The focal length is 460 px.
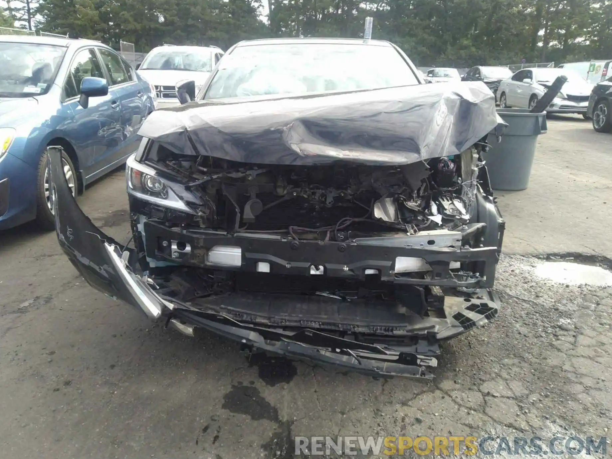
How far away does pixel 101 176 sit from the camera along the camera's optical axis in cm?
605

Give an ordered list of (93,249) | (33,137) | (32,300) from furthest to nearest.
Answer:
(33,137) → (32,300) → (93,249)

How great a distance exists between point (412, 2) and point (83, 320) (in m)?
44.1

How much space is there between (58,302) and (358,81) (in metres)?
2.95

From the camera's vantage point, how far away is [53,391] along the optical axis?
2.50 m

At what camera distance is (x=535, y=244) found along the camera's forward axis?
4731mm

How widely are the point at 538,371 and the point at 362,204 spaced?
1482mm

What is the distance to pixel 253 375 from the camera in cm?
268

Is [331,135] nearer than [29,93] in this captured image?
Yes

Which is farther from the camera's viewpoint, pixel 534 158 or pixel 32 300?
pixel 534 158

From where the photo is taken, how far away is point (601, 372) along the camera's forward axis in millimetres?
2770

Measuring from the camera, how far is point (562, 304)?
3.59m

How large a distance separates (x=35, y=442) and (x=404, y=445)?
1764 millimetres

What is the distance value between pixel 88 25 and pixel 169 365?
42.5 meters

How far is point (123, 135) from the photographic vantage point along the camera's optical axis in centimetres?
599

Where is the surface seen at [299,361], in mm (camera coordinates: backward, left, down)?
(-2835, 43, 818)

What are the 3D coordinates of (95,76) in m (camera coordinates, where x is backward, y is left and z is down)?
(-5.51, 2.53, -1.84)

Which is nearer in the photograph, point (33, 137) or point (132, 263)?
point (132, 263)

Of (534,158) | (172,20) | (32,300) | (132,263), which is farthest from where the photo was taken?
(172,20)

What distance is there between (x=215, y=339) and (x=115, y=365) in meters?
0.61

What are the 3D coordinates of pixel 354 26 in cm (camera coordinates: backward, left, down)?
(-4058, -430, -1783)

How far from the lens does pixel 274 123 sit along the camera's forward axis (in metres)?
2.42

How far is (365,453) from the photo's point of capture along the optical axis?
2.18 m
